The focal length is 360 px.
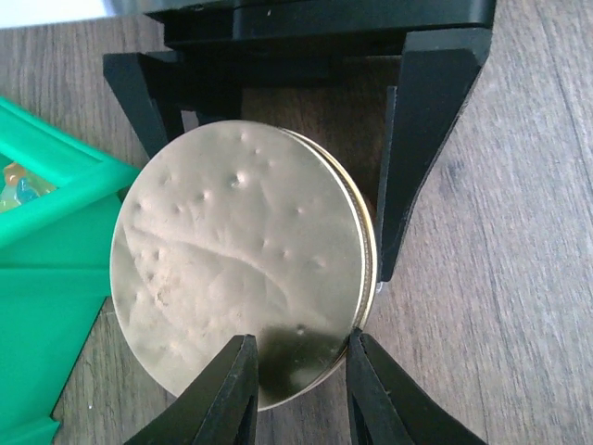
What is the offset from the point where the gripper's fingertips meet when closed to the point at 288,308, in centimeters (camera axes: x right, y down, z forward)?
(-0.4, -1.3, 0.2)

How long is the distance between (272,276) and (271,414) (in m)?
0.092

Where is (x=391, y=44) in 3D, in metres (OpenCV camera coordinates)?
(0.025, -0.049, 0.098)

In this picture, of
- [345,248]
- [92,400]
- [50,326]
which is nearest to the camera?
[345,248]

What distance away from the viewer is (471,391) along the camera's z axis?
0.449ft

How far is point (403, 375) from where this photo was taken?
0.226 feet

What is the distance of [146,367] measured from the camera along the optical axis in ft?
0.356

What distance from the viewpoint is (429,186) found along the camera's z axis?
0.494 feet

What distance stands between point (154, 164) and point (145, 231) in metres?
0.021

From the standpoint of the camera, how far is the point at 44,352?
0.170m

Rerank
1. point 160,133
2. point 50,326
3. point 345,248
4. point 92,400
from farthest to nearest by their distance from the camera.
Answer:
1. point 92,400
2. point 50,326
3. point 160,133
4. point 345,248

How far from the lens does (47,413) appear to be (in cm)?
19.1

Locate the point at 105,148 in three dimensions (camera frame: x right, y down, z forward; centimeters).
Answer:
(-11.3, -4.4, 20.8)

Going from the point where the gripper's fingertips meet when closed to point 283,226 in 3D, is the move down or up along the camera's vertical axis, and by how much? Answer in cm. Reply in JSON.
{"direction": "up", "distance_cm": 3.4}

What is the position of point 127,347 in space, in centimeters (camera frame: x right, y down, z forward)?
(-9.0, 6.3, 18.7)

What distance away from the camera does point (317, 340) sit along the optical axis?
94 mm

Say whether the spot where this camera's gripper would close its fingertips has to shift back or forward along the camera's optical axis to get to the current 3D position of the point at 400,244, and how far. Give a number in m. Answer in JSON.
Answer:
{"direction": "forward", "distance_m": 0.021}

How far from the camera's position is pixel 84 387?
19.2 cm

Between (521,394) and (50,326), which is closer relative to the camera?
(521,394)

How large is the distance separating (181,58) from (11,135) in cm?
11.2

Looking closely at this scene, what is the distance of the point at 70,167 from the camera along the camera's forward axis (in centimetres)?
15.9

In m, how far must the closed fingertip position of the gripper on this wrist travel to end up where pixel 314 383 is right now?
0.007

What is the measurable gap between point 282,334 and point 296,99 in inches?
4.65

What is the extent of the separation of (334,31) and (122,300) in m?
0.101

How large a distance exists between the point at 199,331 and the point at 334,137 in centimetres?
10.4

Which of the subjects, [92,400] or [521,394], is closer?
[521,394]

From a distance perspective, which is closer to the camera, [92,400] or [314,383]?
[314,383]
